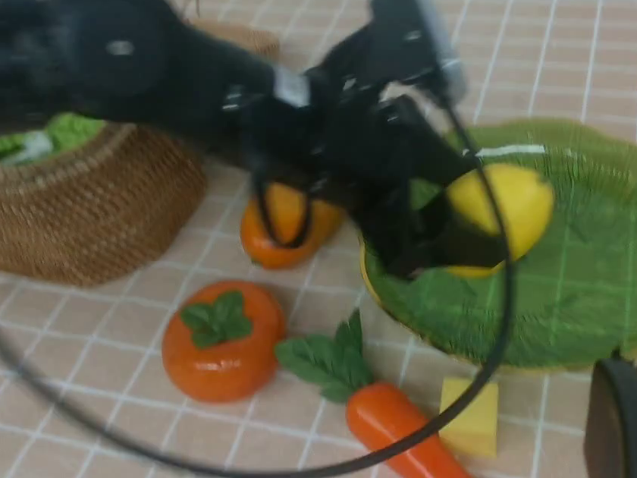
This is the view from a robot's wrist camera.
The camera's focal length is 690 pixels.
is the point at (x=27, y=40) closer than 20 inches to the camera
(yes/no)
Yes.
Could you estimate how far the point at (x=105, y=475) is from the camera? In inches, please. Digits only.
18.4
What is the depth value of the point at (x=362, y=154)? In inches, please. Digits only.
13.6
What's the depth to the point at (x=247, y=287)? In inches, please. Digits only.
19.4
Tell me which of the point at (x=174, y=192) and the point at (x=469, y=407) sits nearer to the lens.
point at (x=469, y=407)
